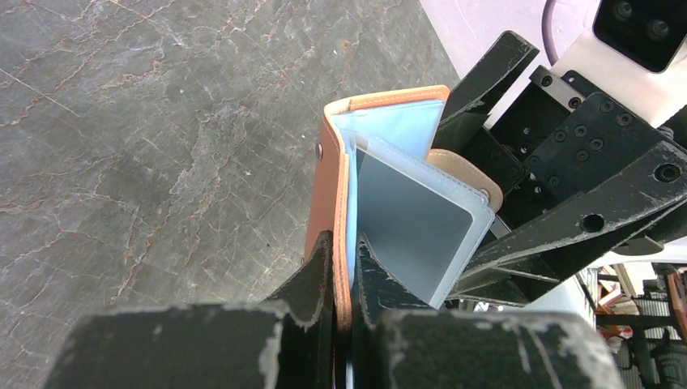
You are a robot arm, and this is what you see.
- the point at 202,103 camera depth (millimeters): 261
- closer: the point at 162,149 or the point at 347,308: point at 347,308
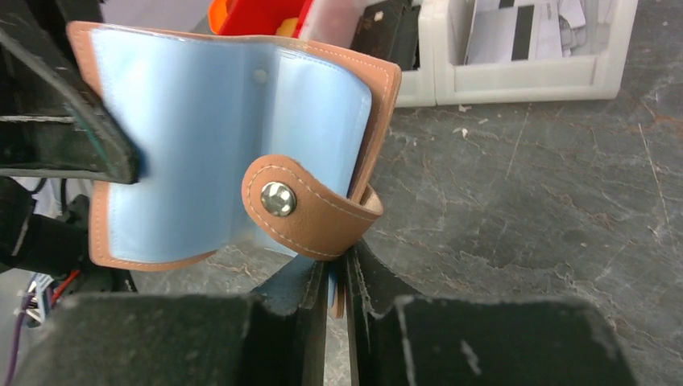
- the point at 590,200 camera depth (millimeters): 233
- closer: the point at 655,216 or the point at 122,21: point at 655,216
